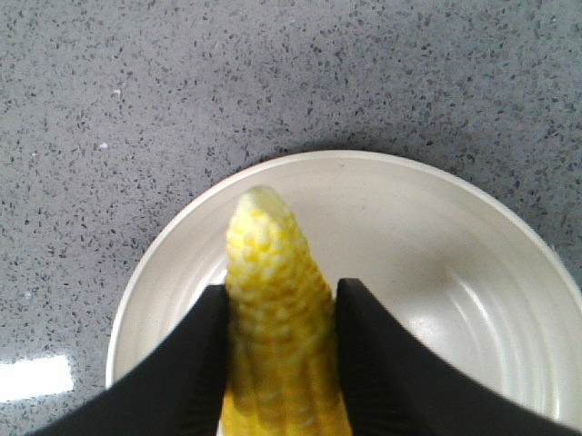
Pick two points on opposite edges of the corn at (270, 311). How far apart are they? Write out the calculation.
Physical size ≈ 2.5 cm
Opposite edges: (230, 311), (333, 311)
Size in the image = 333 - 230 = 103 px
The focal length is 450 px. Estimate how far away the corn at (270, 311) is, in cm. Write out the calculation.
Depth = focal length × physical size / size in the image = 450 × 2.5 / 103 = 10.9 cm
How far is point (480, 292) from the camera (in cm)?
18.5
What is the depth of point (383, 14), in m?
0.208
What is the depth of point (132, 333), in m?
0.201
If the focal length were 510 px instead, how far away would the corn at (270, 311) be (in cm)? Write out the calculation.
Depth = focal length × physical size / size in the image = 510 × 2.5 / 103 = 12.4 cm
